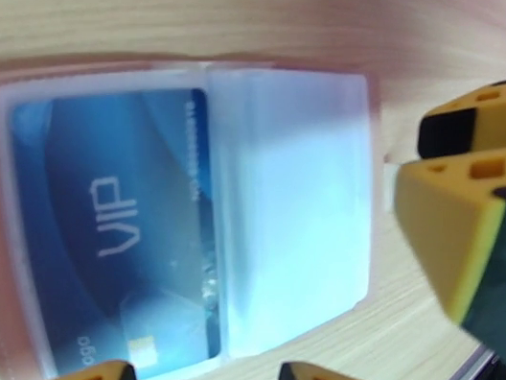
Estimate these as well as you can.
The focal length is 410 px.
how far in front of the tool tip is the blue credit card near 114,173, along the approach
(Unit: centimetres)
3.4 centimetres
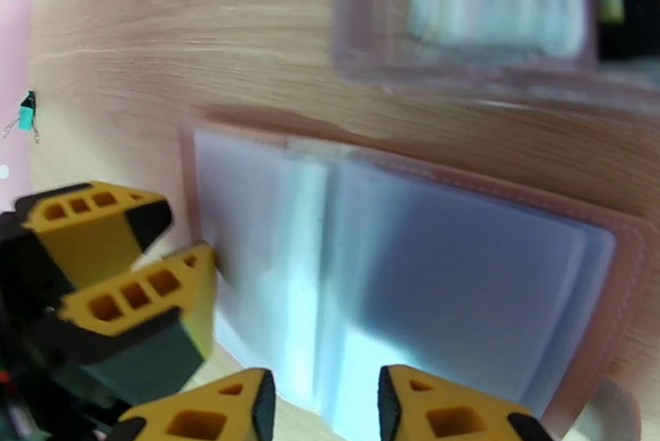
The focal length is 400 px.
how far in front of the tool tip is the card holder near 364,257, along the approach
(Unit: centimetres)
2.9 centimetres
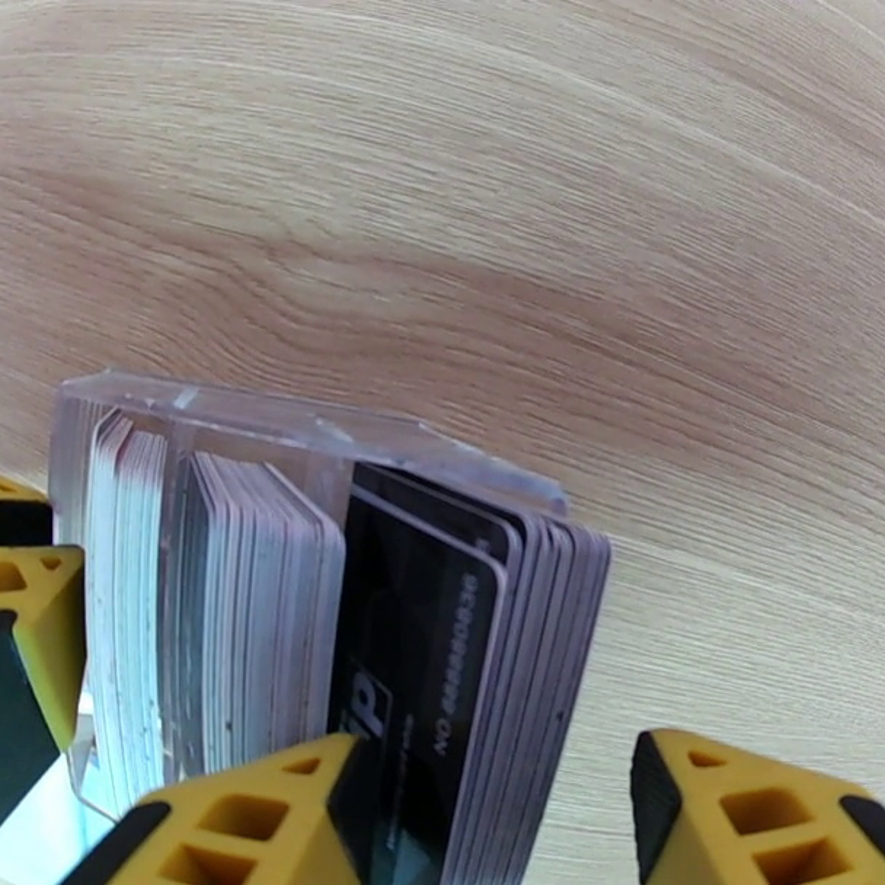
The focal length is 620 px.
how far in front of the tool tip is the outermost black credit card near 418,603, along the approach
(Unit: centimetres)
0.8 centimetres
